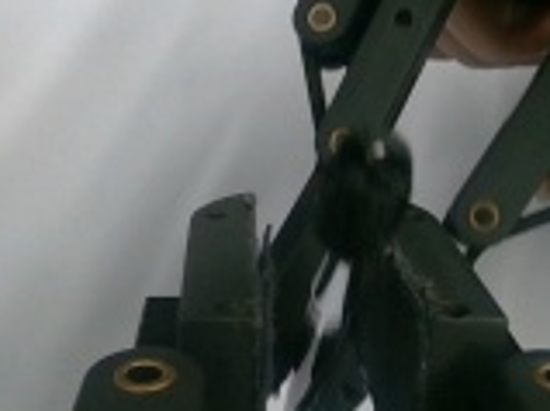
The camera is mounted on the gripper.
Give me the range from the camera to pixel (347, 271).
10.6 centimetres.

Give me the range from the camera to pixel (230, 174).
28.5 centimetres.

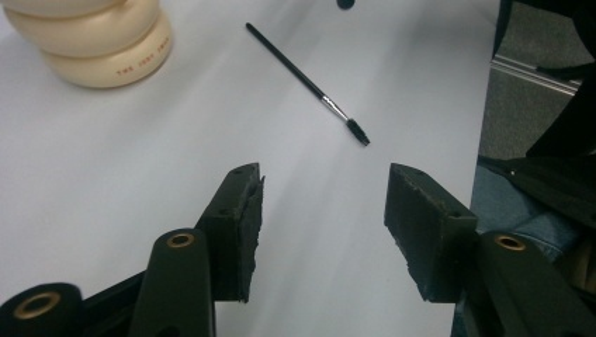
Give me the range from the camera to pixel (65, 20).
19.6 centimetres.

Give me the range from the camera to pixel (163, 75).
26.4 centimetres.

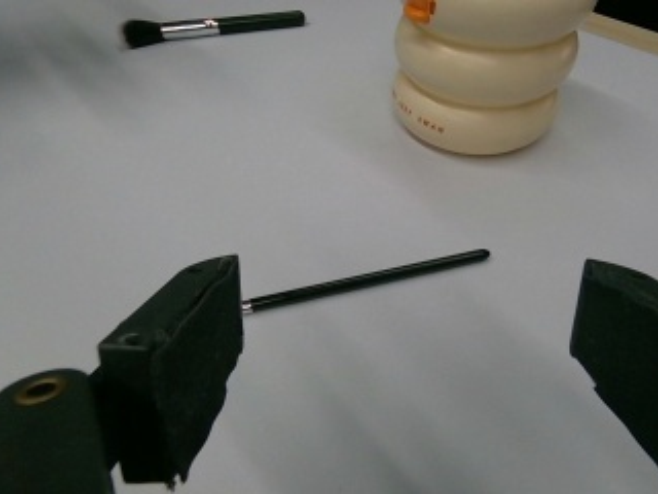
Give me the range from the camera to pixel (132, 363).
6.5 centimetres.

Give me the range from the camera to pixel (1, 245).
24.5 centimetres.

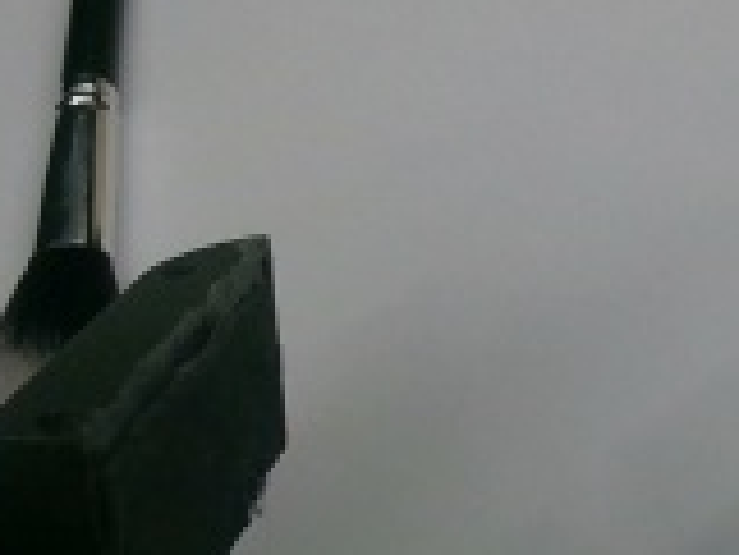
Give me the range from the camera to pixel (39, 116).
23.4 centimetres.

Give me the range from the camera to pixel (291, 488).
17.9 centimetres.

